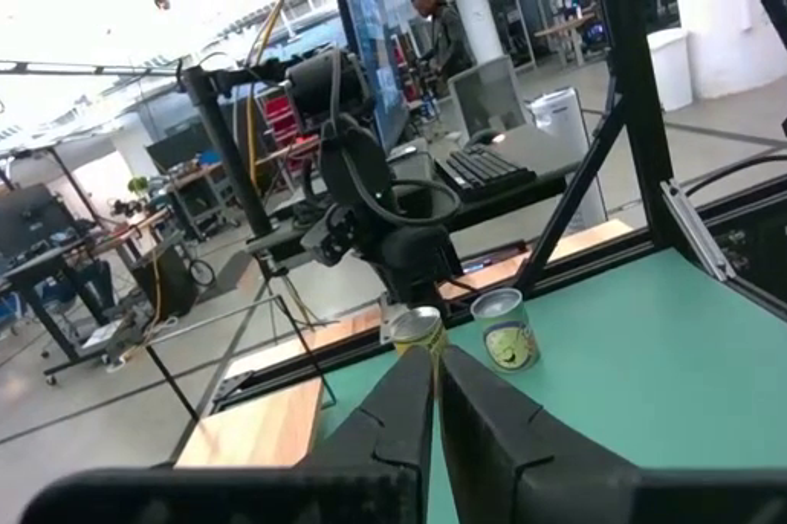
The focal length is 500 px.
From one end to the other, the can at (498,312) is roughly 10.1 centimetres.
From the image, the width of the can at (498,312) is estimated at 5.7 centimetres.
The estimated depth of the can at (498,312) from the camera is 59.0 centimetres.
